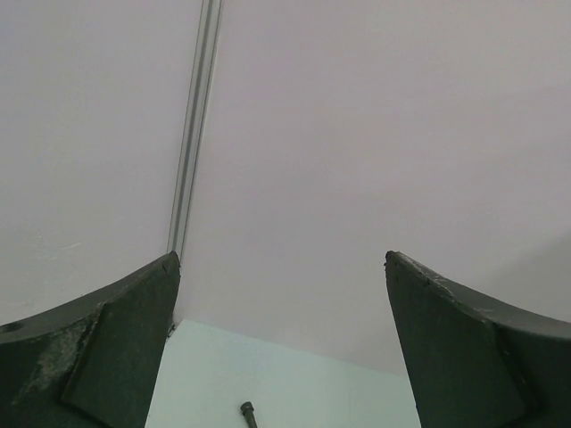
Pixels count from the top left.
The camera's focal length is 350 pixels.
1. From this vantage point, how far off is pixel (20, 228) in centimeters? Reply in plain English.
Measured from the camera, pixel (20, 228) is 35.8 cm away.
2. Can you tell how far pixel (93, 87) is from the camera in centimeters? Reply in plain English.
The depth of pixel (93, 87) is 41.9 cm.
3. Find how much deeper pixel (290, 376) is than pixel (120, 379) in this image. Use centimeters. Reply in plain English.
Relative to pixel (120, 379), pixel (290, 376) is further back by 67.4 cm.
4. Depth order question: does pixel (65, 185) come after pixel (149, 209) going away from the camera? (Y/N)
N
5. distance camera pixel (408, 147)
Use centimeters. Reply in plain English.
Pixel (408, 147) has a depth from the camera of 70.2 cm.
